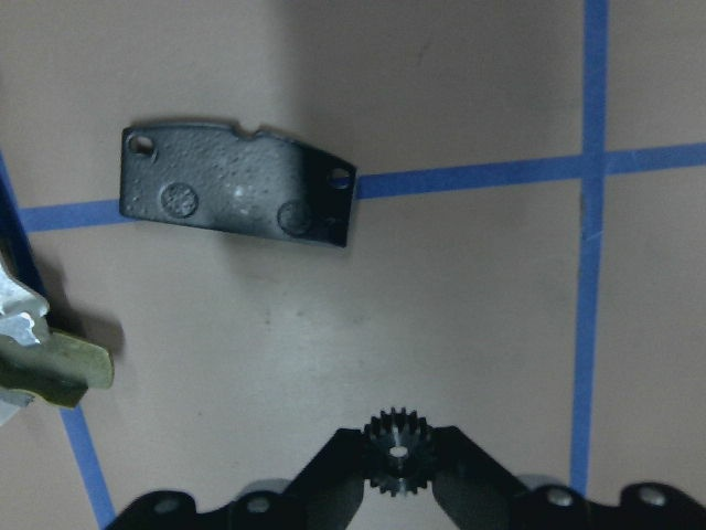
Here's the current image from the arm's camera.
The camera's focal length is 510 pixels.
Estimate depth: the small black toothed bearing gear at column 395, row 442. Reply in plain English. From the viewpoint of this photo, the small black toothed bearing gear at column 395, row 442 is 14.1 cm away.
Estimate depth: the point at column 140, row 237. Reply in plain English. From the viewpoint of this photo, the point at column 140, row 237 is 21.1 cm away.
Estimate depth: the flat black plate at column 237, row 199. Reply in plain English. From the viewpoint of this photo, the flat black plate at column 237, row 199 is 19.9 cm away.
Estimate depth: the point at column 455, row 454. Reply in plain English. From the viewpoint of this photo, the point at column 455, row 454 is 12.7 cm away.
